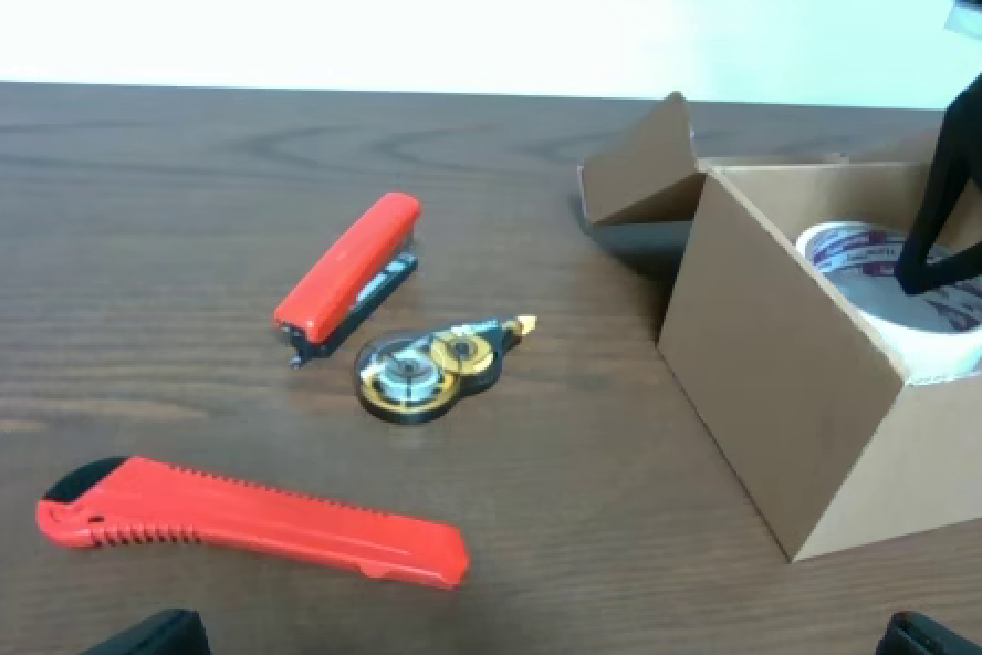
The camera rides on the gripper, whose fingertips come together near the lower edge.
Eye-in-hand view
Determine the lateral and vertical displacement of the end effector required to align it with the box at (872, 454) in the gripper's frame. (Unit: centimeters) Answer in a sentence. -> Go 11.2 cm to the right and 5.0 cm down.
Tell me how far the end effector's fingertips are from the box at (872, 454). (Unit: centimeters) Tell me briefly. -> 18.3 cm.
